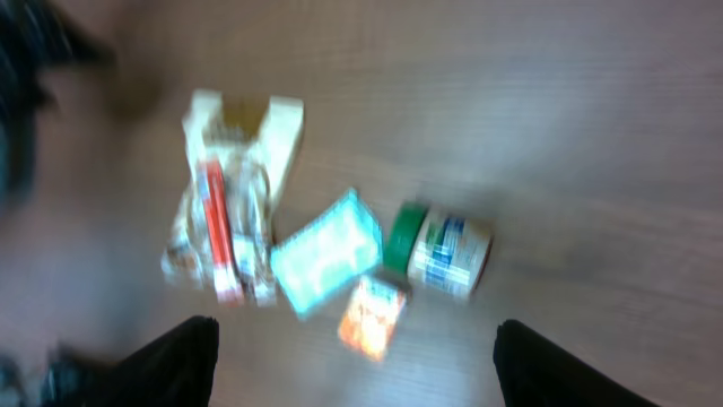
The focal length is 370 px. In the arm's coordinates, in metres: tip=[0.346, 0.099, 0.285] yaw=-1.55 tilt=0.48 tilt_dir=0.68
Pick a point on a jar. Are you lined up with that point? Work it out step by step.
Jar: pixel (437, 247)
Spot straight below the gripper: (442, 226)
Offset right in the image ≈ -0.002 m
Offset up in the image ≈ -0.016 m
Image right, in the arm's axes = (cos(yaw), sin(yaw)) = (cos(-1.55), sin(-1.55)) = (0.021, -1.000)
Image up, in the arm's axes = (-sin(yaw), cos(yaw)) = (1.000, 0.021)
Move = offset right × image right + offset up × image up = -0.002 × (0.021, -1.000) + (-0.016) × (1.000, 0.021) = (-0.016, 0.002) m
New position = tip + move = (0.346, 0.099) + (-0.016, 0.002) = (0.330, 0.101) m
Distance to move = √((-0.016)² + 0.002²) = 0.016 m
Lined up (within 0.02 m)? 0.016 < 0.02, so yes
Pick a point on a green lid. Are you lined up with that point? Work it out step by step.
Green lid: pixel (412, 213)
Spot straight below the gripper: (442, 226)
Offset right in the image ≈ -0.029 m
Offset up in the image ≈ 0.011 m
Image right, in the arm's axes = (cos(yaw), sin(yaw)) = (cos(-1.55), sin(-1.55)) = (0.021, -1.000)
Image up, in the arm's axes = (-sin(yaw), cos(yaw)) = (1.000, 0.021)
Move = offset right × image right + offset up × image up = -0.029 × (0.021, -1.000) + 0.011 × (1.000, 0.021) = (0.010, 0.029) m
New position = tip + move = (0.346, 0.099) + (0.010, 0.029) = (0.356, 0.128) m
Distance to move = √(0.010² + 0.029²) = 0.031 m
Lined up (within 0.02 m)? 0.031 ≥ 0.02, so no
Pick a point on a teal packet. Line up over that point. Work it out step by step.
Teal packet: pixel (330, 252)
Spot straight below the gripper: (442, 226)
Offset right in the image ≈ -0.120 m
Offset up in the image ≈ -0.037 m
Image right, in the arm's axes = (cos(yaw), sin(yaw)) = (cos(-1.55), sin(-1.55)) = (0.021, -1.000)
Image up, in the arm's axes = (-sin(yaw), cos(yaw)) = (1.000, 0.021)
Move = offset right × image right + offset up × image up = -0.120 × (0.021, -1.000) + (-0.037) × (1.000, 0.021) = (-0.040, 0.119) m
New position = tip + move = (0.346, 0.099) + (-0.040, 0.119) = (0.306, 0.218) m
Distance to move = √((-0.040)² + 0.119²) = 0.126 m
Lined up before moving (within 0.02 m)? 0.126 ≥ 0.02, so no
